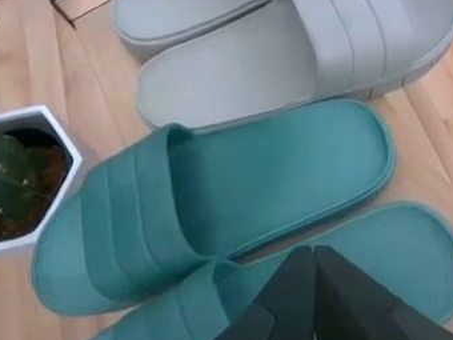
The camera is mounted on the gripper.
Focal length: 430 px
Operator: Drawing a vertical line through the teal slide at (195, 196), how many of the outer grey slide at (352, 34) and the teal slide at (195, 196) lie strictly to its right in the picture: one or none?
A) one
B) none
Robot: A
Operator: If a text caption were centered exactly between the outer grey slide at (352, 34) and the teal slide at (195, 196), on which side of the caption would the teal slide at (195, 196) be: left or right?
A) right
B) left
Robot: B
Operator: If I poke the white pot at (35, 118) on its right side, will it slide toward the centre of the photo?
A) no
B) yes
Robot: A
